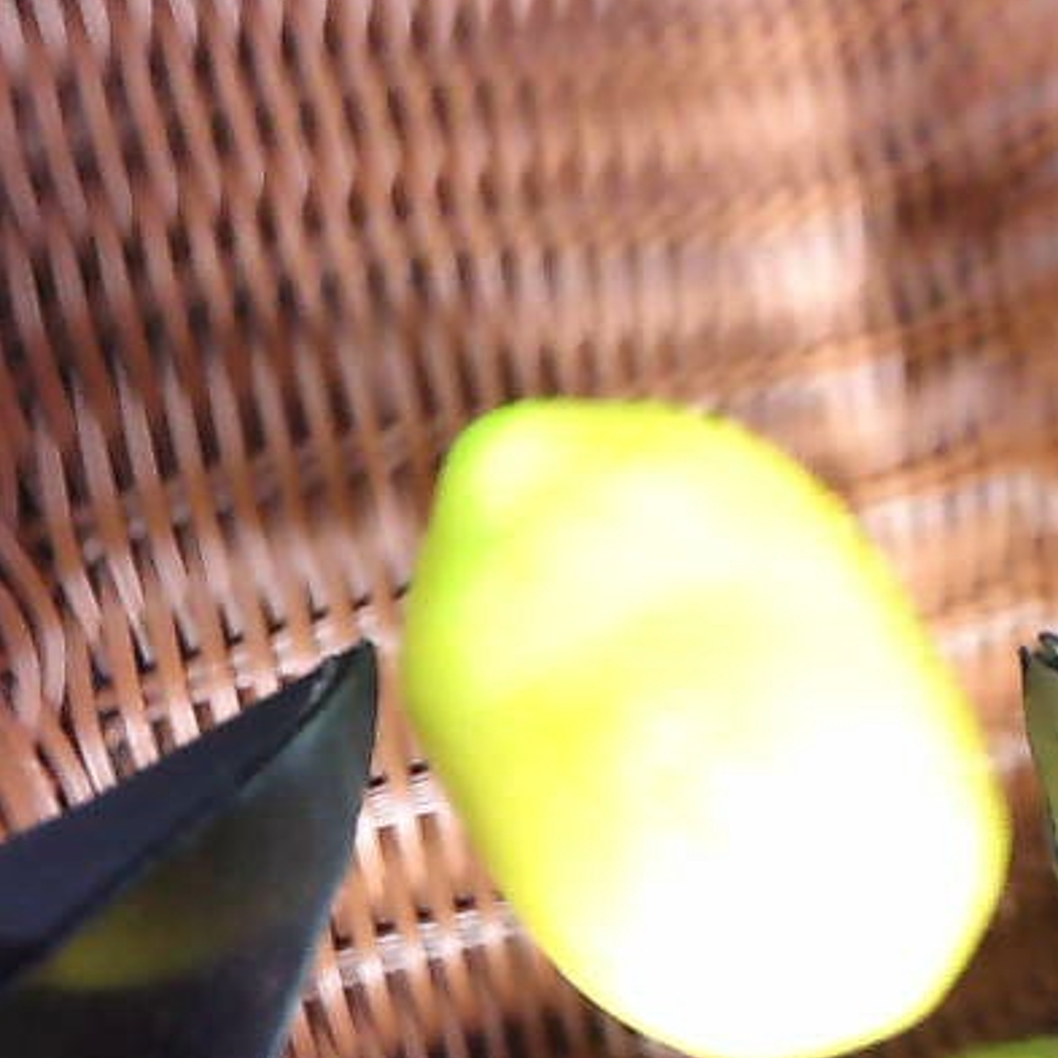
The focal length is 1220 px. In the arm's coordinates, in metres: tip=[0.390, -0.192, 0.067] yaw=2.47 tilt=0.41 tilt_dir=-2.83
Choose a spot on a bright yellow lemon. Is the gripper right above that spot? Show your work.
Bright yellow lemon: at (701, 728)
Spot straight below the gripper: (705, 679)
Gap right in the image ≈ -0.003 m
Gap up in the image ≈ -0.002 m
Image right, in the arm's axes = (cos(yaw), sin(yaw)) = (cos(2.47), sin(2.47)) = (-0.783, 0.622)
Image up, in the arm's axes = (-sin(yaw), cos(yaw)) = (-0.622, -0.783)
Move = gap right × image right + gap up × image up = -0.003 × (-0.783, 0.622) + (-0.002) × (-0.622, -0.783) = (0.004, 0.000) m
Goal = tip + move = (0.390, -0.192) + (0.004, 0.000) = (0.394, -0.192) m
Length of the move = √(0.004² + 0.000²) = 0.004 m
Lined up (within 0.02 m)? 0.004 < 0.02, so yes
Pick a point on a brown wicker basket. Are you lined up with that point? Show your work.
Brown wicker basket: at (957, 219)
Spot straight below the gripper: (705, 679)
Gap right in the image ≈ 0.049 m
Gap up in the image ≈ 0.057 m
Image right, in the arm's axes = (cos(yaw), sin(yaw)) = (cos(2.47), sin(2.47)) = (-0.783, 0.622)
Image up, in the arm's axes = (-sin(yaw), cos(yaw)) = (-0.622, -0.783)
Move = gap right × image right + gap up × image up = 0.049 × (-0.783, 0.622) + 0.057 × (-0.622, -0.783) = (-0.074, -0.014) m
Goal = tip + move = (0.390, -0.192) + (-0.074, -0.014) = (0.316, -0.206) m
Length of the move = √((-0.074)² + (-0.014)²) = 0.075 m
Lined up (within 0.02 m)? 0.075 ≥ 0.02, so no
